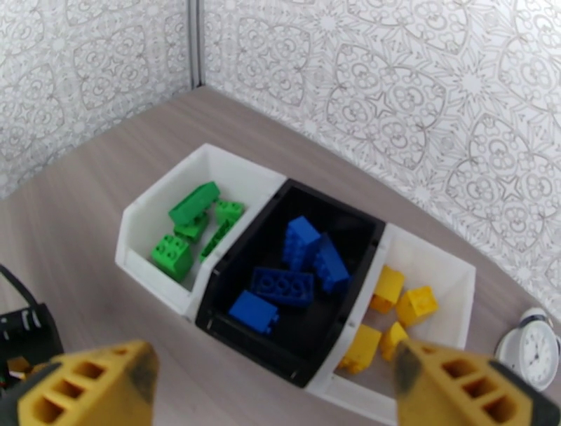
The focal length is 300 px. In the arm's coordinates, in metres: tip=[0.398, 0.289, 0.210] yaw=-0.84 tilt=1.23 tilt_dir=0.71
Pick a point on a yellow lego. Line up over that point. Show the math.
Yellow lego: pixel (361, 352)
Spot straight below the gripper: (268, 409)
Offset right in the picture ≈ 0.086 m
Offset up in the picture ≈ 0.049 m
Picture right, in the arm's axes = (cos(yaw), sin(yaw)) = (cos(-0.84), sin(-0.84)) = (0.667, -0.745)
Picture up, in the arm's axes = (-sin(yaw), cos(yaw)) = (0.745, 0.667)
Move = offset right * picture right + offset up * picture up = 0.086 * (0.667, -0.745) + 0.049 * (0.745, 0.667) = (0.094, -0.031) m
Goal = tip + move = (0.398, 0.289) + (0.094, -0.031) = (0.492, 0.258) m
Distance to move = sqrt(0.094^2 + (-0.031)^2) = 0.099 m
Already lined up (within 0.02 m)? 0.099 >= 0.02, so no
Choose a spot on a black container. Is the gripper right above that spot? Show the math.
Black container: pixel (304, 335)
Spot straight below the gripper: (268, 409)
Offset right in the picture ≈ 0.036 m
Offset up in the picture ≈ 0.081 m
Picture right, in the arm's axes = (cos(yaw), sin(yaw)) = (cos(-0.84), sin(-0.84)) = (0.667, -0.745)
Picture up, in the arm's axes = (-sin(yaw), cos(yaw)) = (0.745, 0.667)
Move = offset right * picture right + offset up * picture up = 0.036 * (0.667, -0.745) + 0.081 * (0.745, 0.667) = (0.084, 0.027) m
Goal = tip + move = (0.398, 0.289) + (0.084, 0.027) = (0.482, 0.316) m
Distance to move = sqrt(0.084^2 + 0.027^2) = 0.088 m
Lined up (within 0.02 m)? 0.088 >= 0.02, so no
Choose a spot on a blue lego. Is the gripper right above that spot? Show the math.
Blue lego: pixel (249, 310)
Spot straight below the gripper: (268, 409)
Offset right in the picture ≈ -0.020 m
Offset up in the picture ≈ 0.093 m
Picture right, in the arm's axes = (cos(yaw), sin(yaw)) = (cos(-0.84), sin(-0.84)) = (0.667, -0.745)
Picture up, in the arm's axes = (-sin(yaw), cos(yaw)) = (0.745, 0.667)
Move = offset right * picture right + offset up * picture up = -0.020 * (0.667, -0.745) + 0.093 * (0.745, 0.667) = (0.056, 0.077) m
Goal = tip + move = (0.398, 0.289) + (0.056, 0.077) = (0.454, 0.366) m
Distance to move = sqrt(0.056^2 + 0.077^2) = 0.095 m
Lined up (within 0.02 m)? 0.095 >= 0.02, so no
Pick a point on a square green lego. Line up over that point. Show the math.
Square green lego: pixel (172, 256)
Spot straight below the gripper: (268, 409)
Offset right in the picture ≈ -0.104 m
Offset up in the picture ≈ 0.142 m
Picture right, in the arm's axes = (cos(yaw), sin(yaw)) = (cos(-0.84), sin(-0.84)) = (0.667, -0.745)
Picture up, in the arm's axes = (-sin(yaw), cos(yaw)) = (0.745, 0.667)
Move = offset right * picture right + offset up * picture up = -0.104 * (0.667, -0.745) + 0.142 * (0.745, 0.667) = (0.036, 0.172) m
Goal = tip + move = (0.398, 0.289) + (0.036, 0.172) = (0.434, 0.461) m
Distance to move = sqrt(0.036^2 + 0.172^2) = 0.176 m
Already lined up (within 0.02 m)? 0.176 >= 0.02, so no
